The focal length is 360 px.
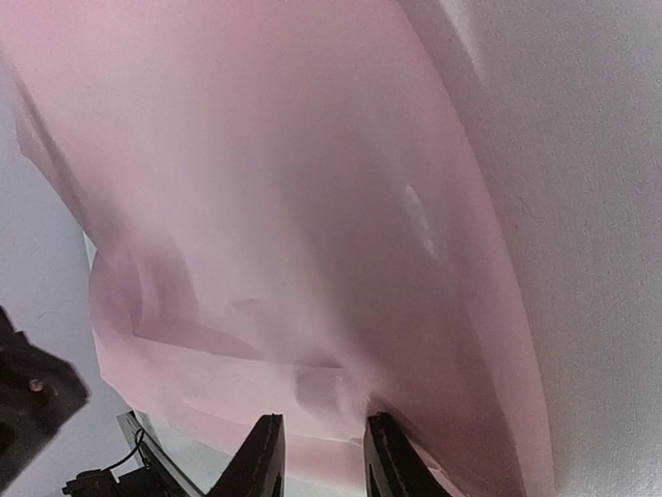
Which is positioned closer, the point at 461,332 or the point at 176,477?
the point at 461,332

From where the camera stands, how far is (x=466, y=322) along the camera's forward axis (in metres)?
0.074

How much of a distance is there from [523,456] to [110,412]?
0.689 metres

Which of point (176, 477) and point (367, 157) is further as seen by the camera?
point (176, 477)

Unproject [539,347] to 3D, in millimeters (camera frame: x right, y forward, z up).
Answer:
(42, 62, -20)

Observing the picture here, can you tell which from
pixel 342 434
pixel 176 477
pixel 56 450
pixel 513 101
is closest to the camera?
pixel 513 101

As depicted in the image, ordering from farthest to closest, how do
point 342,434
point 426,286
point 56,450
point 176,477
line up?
point 56,450 > point 176,477 > point 342,434 > point 426,286

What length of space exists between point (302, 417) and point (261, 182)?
0.268 ft

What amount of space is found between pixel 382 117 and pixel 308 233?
0.039 meters

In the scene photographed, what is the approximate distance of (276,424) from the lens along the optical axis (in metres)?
0.086

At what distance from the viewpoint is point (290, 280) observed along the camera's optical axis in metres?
0.111

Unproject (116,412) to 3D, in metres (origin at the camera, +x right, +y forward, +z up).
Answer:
(-0.395, 0.532, -0.304)

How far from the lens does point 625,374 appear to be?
0.049m

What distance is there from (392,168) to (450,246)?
2.2 centimetres

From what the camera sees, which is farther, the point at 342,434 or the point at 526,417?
the point at 342,434

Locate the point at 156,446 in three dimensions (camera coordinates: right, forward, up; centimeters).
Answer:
(-26.3, 43.9, -30.0)

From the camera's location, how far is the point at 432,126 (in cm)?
7.1

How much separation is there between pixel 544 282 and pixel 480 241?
1.5 centimetres

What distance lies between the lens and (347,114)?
0.280 ft

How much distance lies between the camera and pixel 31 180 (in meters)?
0.494

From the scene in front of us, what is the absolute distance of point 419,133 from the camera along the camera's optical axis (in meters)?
0.073

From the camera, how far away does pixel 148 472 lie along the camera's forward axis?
0.395 meters

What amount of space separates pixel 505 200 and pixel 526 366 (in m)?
0.034
